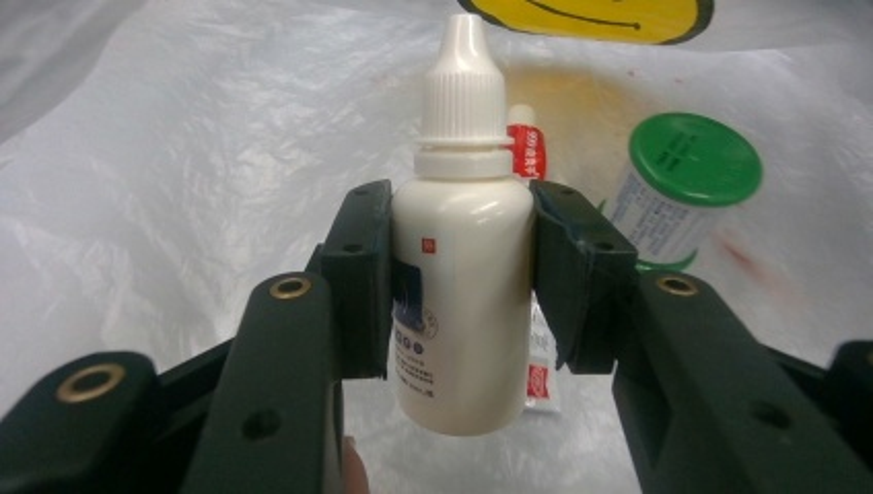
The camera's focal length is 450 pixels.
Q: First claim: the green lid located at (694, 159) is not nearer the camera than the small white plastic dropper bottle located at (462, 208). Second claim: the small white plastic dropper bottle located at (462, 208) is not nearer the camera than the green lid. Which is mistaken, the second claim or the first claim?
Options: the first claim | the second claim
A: the second claim
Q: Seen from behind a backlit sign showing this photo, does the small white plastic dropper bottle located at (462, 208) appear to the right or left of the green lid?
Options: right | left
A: right
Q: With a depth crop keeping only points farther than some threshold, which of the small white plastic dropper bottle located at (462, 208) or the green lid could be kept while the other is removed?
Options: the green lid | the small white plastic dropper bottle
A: the green lid
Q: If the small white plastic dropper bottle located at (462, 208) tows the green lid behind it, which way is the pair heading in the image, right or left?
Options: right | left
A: left
